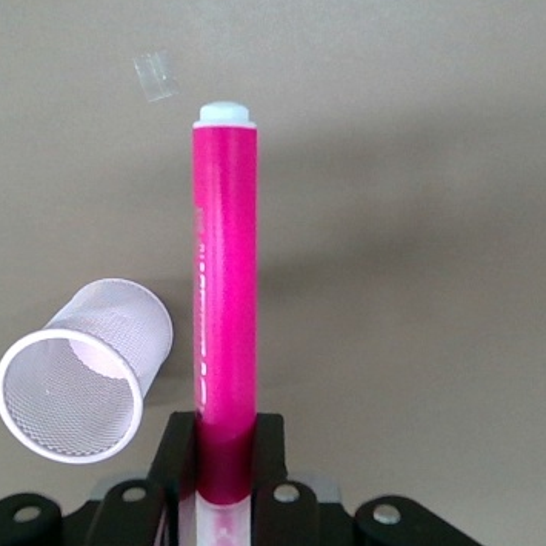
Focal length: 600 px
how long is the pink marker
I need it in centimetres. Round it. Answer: 10 centimetres
